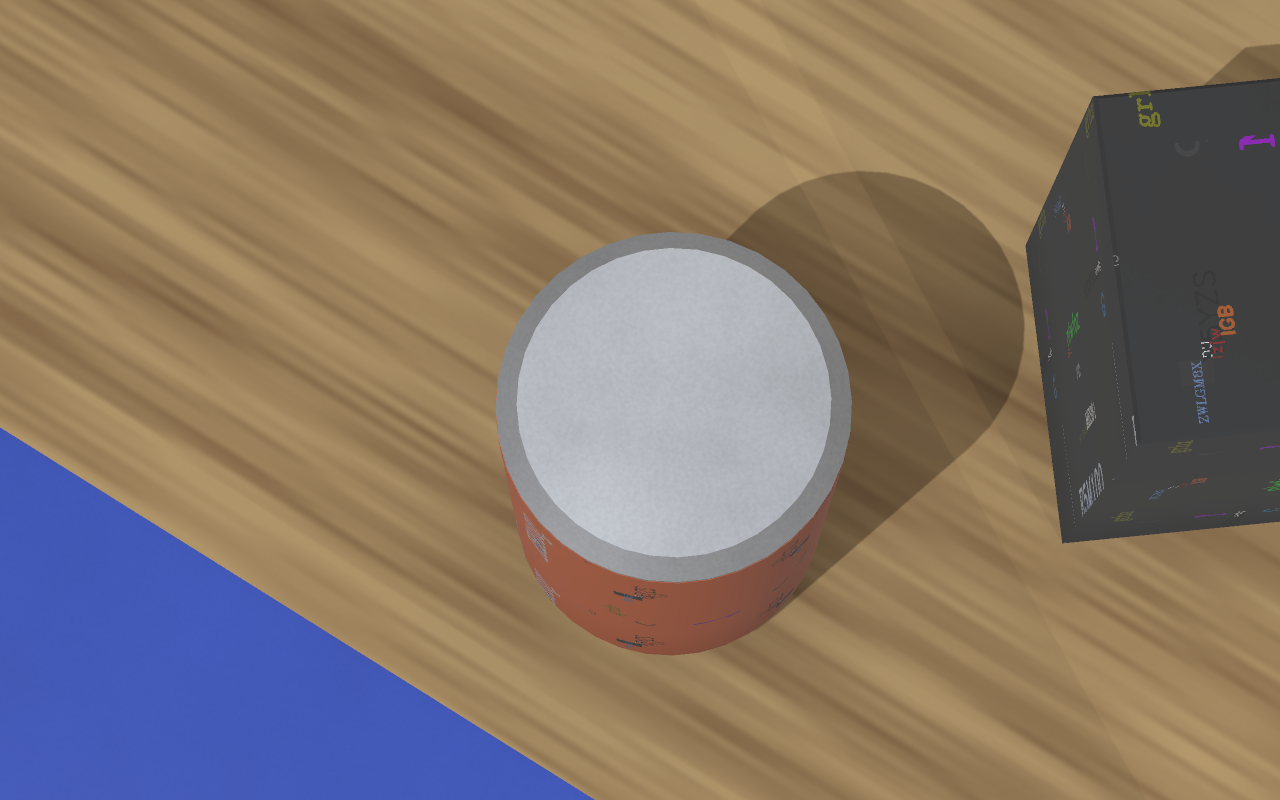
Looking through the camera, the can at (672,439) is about 675 millimeters away.
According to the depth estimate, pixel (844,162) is 811 millimeters from the camera.
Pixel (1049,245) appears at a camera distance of 767 millimeters.
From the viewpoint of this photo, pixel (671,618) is 725 millimeters away.
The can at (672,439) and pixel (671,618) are 61 millimeters apart.
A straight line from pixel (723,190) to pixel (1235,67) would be 117 millimeters long.
